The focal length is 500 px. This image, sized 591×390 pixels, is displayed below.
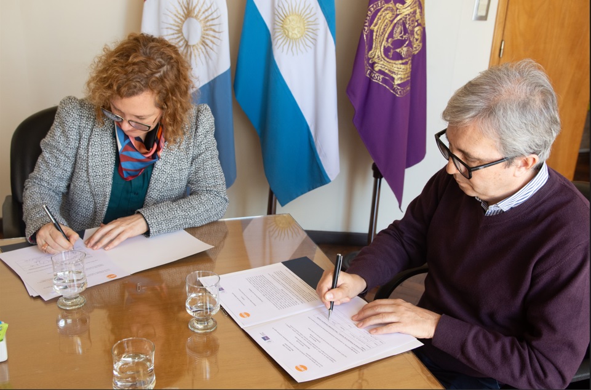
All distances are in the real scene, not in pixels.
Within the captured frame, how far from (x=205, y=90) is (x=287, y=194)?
728 millimetres

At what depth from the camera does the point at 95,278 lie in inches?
50.3

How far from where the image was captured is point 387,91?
8.73ft

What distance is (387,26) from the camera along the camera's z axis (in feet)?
8.43

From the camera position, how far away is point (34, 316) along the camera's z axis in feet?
3.68

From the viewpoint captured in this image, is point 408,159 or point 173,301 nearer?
point 173,301

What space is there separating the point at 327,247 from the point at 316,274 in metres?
2.04

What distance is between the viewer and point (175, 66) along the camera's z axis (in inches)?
68.4

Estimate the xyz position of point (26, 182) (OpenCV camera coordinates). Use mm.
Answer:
(-937, -44, 1737)

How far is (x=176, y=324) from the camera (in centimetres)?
112

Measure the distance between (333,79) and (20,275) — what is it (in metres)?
1.84

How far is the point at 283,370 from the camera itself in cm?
99

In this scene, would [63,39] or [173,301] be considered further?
[63,39]

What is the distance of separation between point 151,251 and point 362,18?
201cm

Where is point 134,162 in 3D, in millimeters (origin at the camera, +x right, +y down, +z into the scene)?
(-573, -115, 1778)

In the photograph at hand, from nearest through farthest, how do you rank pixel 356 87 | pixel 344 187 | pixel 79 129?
pixel 79 129 → pixel 356 87 → pixel 344 187

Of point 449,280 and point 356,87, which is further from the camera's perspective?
point 356,87

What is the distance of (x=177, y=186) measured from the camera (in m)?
1.86

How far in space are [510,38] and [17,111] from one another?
2.95 metres

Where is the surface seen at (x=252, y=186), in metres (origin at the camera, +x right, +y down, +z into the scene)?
(-0.28, -0.06, 3.21)

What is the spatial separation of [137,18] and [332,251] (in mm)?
1861

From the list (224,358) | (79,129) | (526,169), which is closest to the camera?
(224,358)

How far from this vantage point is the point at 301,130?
2.72 meters
